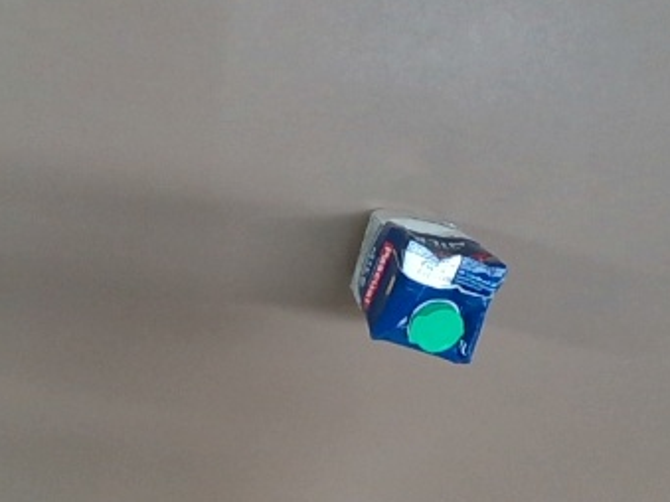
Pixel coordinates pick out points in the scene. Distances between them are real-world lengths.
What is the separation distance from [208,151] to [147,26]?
0.111 m

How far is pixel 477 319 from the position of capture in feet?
1.547

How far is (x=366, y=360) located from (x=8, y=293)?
31.8 centimetres

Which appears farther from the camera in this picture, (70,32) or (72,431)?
(72,431)

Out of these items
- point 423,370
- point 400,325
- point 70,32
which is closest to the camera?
point 400,325

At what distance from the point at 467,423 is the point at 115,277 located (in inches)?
13.34

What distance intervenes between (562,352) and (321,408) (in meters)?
0.220

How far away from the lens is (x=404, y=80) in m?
0.630

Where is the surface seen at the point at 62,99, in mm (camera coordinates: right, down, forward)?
(-225, -125, 626)

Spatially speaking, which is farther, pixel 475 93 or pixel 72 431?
pixel 72 431

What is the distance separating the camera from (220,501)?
0.703 m

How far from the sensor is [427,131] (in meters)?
0.639

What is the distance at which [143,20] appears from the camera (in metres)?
0.616

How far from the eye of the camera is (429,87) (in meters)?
0.632

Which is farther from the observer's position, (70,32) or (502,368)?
(502,368)

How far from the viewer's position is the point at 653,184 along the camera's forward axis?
65.3cm

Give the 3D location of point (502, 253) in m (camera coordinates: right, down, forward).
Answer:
(0.144, 0.003, 0.662)

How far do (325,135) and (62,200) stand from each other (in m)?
0.229

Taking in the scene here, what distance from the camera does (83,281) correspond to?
658 millimetres

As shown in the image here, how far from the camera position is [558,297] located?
0.671m

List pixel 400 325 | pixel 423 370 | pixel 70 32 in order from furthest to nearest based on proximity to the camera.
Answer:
1. pixel 423 370
2. pixel 70 32
3. pixel 400 325

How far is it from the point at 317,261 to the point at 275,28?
196 mm

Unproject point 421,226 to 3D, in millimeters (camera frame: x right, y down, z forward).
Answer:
(67, -19, 594)
